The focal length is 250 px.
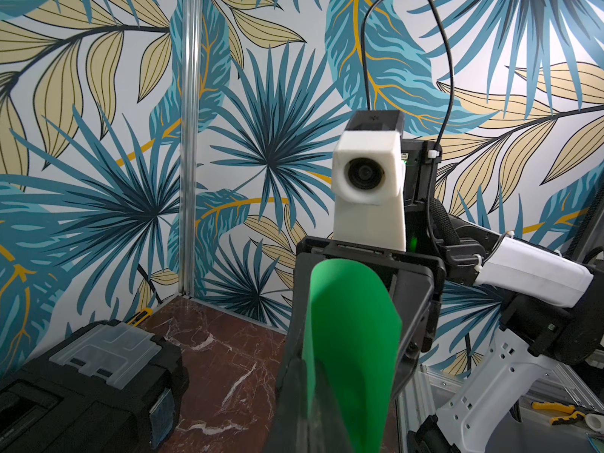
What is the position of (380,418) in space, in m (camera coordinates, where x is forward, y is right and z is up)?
(0.102, 0.032, -0.073)

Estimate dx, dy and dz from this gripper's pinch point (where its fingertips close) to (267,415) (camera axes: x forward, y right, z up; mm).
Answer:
(456, -77, -334)

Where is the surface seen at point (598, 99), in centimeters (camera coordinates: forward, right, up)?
(49.8, 59.7, 24.1)

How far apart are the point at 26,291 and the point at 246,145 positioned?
546mm

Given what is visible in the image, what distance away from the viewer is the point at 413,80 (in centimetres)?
57.1

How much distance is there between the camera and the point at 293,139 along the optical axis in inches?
26.92

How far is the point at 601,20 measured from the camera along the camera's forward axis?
0.468 metres

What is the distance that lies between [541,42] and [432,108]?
21.6cm

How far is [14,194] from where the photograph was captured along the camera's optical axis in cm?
43.2

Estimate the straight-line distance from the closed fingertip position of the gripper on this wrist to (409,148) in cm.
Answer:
18.0

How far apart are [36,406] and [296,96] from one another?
2.307 ft

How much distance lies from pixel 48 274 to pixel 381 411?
670mm

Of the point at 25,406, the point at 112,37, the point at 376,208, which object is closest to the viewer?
the point at 376,208

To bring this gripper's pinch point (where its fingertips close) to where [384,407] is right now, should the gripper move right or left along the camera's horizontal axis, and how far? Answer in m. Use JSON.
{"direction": "right", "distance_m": 0.032}

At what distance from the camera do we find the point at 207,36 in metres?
0.680

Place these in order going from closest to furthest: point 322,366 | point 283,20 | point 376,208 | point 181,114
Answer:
1. point 322,366
2. point 376,208
3. point 283,20
4. point 181,114

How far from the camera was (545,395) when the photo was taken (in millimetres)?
720

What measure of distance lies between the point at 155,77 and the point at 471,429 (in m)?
0.930

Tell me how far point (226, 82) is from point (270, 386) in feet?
2.459

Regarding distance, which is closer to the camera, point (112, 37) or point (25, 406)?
point (25, 406)

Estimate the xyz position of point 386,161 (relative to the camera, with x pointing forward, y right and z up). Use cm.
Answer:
(12.1, 4.0, 2.9)

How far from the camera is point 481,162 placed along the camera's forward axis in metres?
0.578

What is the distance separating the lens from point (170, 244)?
2.667ft

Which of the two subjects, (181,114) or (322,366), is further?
(181,114)

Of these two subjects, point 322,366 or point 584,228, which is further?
point 584,228

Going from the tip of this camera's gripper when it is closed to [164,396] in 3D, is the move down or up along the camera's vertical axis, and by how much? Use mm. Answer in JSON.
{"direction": "down", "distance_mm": 208}

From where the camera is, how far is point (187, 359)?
64.3cm
